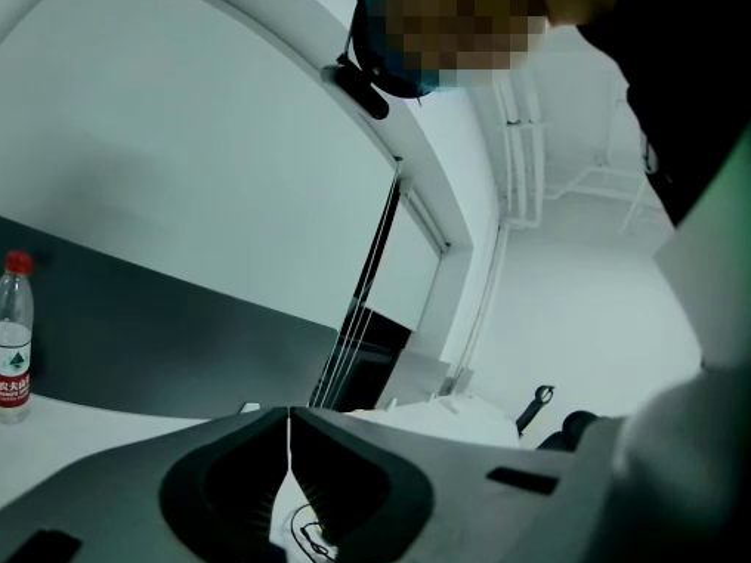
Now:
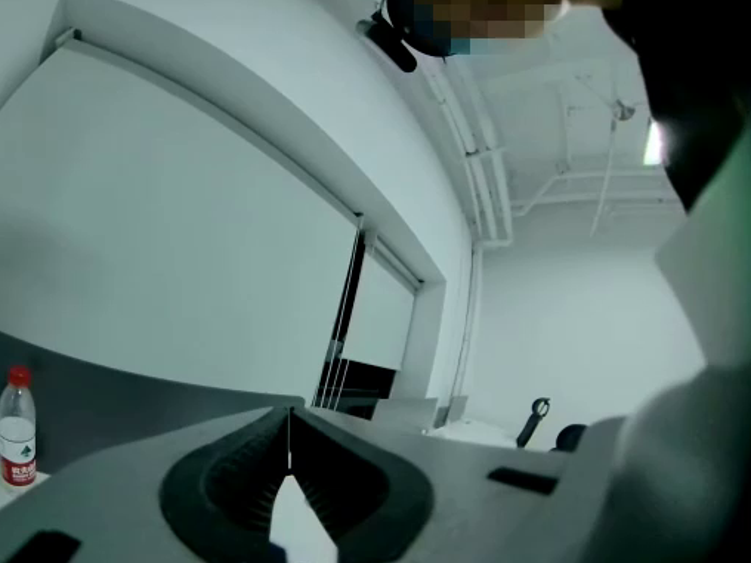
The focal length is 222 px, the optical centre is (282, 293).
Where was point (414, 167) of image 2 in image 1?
[456, 123]
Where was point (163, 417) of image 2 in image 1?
[189, 331]
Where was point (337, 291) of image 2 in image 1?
[369, 236]
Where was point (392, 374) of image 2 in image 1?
[408, 334]
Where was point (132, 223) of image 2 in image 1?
[165, 128]
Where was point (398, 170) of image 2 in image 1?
[441, 121]
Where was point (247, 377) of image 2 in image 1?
[274, 309]
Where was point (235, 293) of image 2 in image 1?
[270, 216]
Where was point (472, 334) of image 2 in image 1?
[487, 310]
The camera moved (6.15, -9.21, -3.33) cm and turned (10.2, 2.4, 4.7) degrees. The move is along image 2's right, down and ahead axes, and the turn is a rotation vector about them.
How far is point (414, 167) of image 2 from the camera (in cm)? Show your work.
Same point in image 1: (456, 123)
Lens distortion: too large to triangulate
Depth by eye ≈ 98.1 cm
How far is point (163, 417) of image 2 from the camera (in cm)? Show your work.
Same point in image 1: (189, 331)
Lens distortion: too large to triangulate
Depth by eye ≈ 33.8 cm
